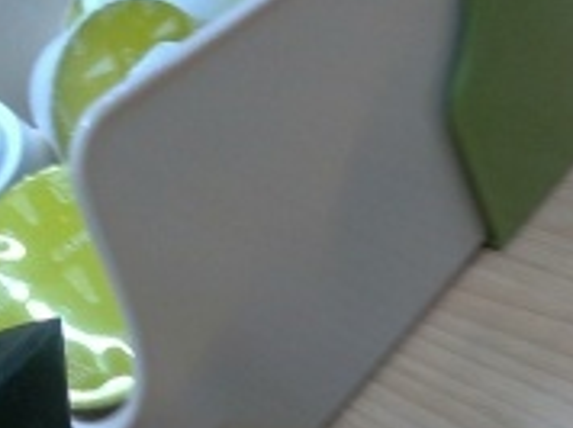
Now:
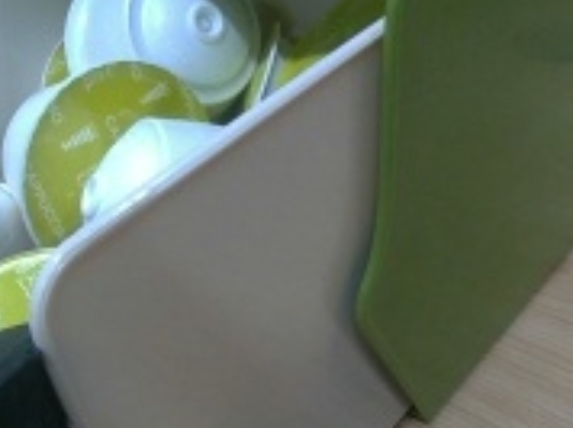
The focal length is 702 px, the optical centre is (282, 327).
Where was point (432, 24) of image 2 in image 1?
out of view
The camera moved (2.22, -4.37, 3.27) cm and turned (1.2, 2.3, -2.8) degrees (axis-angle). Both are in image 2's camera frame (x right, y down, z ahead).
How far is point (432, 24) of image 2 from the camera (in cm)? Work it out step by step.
Match in image 1: out of view, so can't triangulate
Estimated depth ~ 11.4 cm
